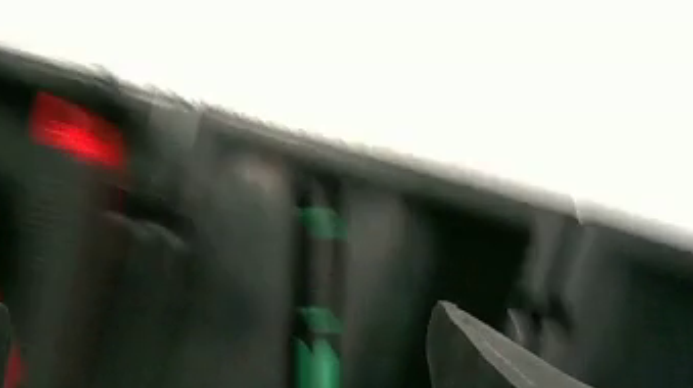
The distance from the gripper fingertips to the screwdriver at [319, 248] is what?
About 6.6 inches from the screwdriver at [319, 248].
